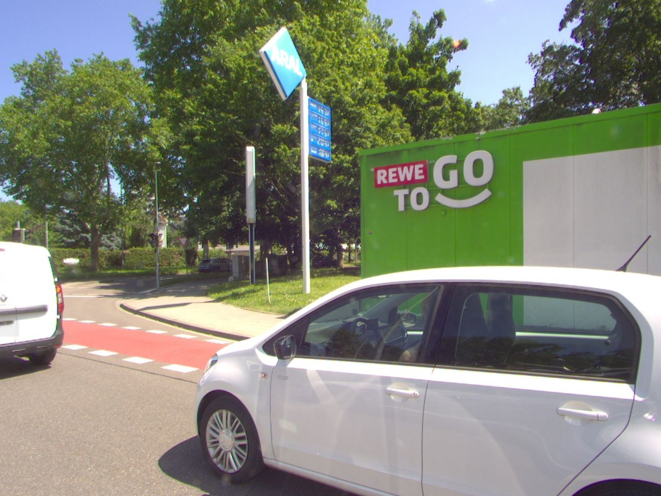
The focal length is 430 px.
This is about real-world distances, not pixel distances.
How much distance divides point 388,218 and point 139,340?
5.79 metres

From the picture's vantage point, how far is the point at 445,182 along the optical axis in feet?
29.9

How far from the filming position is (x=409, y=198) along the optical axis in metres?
9.63

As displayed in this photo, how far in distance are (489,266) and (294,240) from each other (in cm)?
2177

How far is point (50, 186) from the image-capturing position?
35405 mm

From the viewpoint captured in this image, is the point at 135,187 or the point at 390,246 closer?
the point at 390,246

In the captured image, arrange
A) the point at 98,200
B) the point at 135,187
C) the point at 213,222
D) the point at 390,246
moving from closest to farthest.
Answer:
the point at 390,246, the point at 213,222, the point at 98,200, the point at 135,187

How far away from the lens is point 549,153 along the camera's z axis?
8.09 m

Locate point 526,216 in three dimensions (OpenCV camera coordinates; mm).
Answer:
(3801, -588, 8319)

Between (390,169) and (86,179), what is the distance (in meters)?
33.0

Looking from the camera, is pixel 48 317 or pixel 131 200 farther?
pixel 131 200

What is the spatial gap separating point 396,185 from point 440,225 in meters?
1.32

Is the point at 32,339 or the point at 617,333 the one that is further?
the point at 32,339

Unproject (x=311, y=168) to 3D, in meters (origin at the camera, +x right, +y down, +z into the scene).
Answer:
(-0.69, -2.89, 16.44)

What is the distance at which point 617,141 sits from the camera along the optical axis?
7.51 m

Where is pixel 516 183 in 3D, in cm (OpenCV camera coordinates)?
(364, -121, 841)

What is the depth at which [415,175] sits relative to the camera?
9.47m

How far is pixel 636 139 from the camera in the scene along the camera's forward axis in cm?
736

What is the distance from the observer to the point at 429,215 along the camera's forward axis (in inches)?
370

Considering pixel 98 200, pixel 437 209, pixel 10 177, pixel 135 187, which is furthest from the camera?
pixel 135 187

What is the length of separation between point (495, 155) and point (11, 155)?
41303 millimetres

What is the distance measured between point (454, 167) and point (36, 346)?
311 inches

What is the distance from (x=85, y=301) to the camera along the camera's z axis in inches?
686
